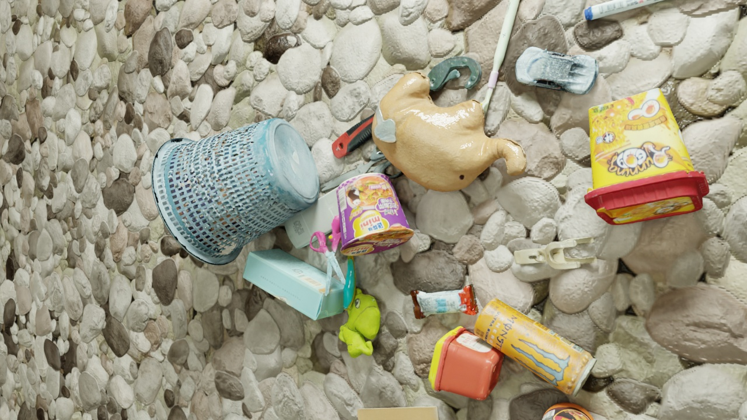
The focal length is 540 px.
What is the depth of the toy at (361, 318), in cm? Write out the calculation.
Opposite edges: (369, 294), (351, 357)
Physical size ≈ 10.2 cm
Size in pixels = √((369 - 351)² + (357 - 294)²) = 66 px
Depth = focal length × physical size / size in pixels = 540 × 10.2 / 66 = 83.5 cm
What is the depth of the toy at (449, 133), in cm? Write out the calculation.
Opposite edges: (411, 72), (513, 175)
Physical size ≈ 20.0 cm
Size in pixels = √((513 - 411)² + (175 - 72)²) = 145 px
Depth = focal length × physical size / size in pixels = 540 × 20.0 / 145 = 74.5 cm
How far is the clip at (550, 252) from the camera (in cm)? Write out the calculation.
Opposite edges: (513, 254), (593, 240)
Physical size ≈ 10.3 cm
Size in pixels = √((593 - 513)² + (254 - 240)²) = 81 px
Depth = focal length × physical size / size in pixels = 540 × 10.3 / 81 = 68.7 cm
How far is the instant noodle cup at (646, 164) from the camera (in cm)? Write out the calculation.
Opposite edges: (646, 91), (646, 220)
Physical size ≈ 14.5 cm
Size in pixels = 220 - 91 = 129 px
Depth = focal length × physical size / size in pixels = 540 × 14.5 / 129 = 60.7 cm
